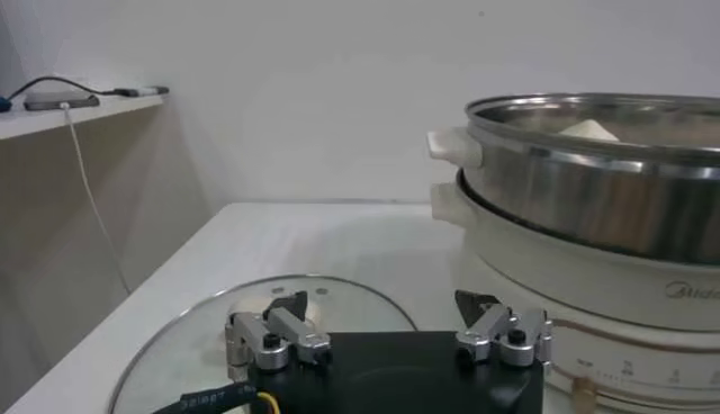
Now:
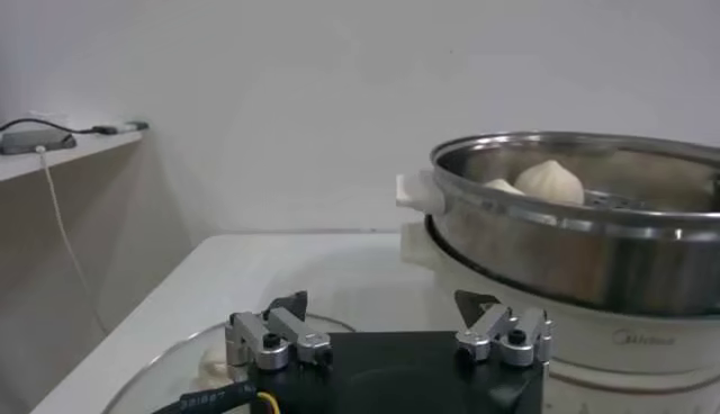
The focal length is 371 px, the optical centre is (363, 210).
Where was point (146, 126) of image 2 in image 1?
[167, 91]
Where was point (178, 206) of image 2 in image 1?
[198, 173]
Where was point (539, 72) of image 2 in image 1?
[573, 36]
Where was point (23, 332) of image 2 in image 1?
[49, 295]
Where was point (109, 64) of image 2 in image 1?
[130, 25]
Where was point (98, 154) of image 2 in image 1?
[121, 115]
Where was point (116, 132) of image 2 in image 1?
[137, 94]
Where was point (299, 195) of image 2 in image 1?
[320, 163]
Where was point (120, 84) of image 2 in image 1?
[142, 47]
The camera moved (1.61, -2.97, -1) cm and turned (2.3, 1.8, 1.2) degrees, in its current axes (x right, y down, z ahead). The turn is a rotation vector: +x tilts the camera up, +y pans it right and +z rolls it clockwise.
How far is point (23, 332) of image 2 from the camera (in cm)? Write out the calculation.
Match in image 1: (49, 295)
Lens distortion: small
Corrected for the turn = (49, 295) rotated by (-2.3, -1.8, -1.2) degrees = (27, 320)
Disparity in y = 320 - 332 = -12 px
Pixels from centre = 320 - 210 = 110 px
Depth = (focal length * move down - pixels from centre * move ahead) / disparity = (371 * (-2.97) - 110 * (-1)) / (-12) = (-1101.87 - (-110)) / (-12) = -991.87 / (-12) = 82.7 cm
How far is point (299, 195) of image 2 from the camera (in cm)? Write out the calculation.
Match in image 1: (320, 163)
Lens distortion: small
Corrected for the turn = (320, 163) rotated by (-2.3, -1.8, -1.2) degrees = (308, 179)
Disparity in y = 179 - 195 = -16 px
Pixels from centre = 179 - 210 = -31 px
Depth = (focal length * move down - pixels from centre * move ahead) / disparity = (371 * (-2.97) - (-31) * (-1)) / (-16) = (-1101.87 - 31) / (-16) = -1132.87 / (-16) = 70.8 cm
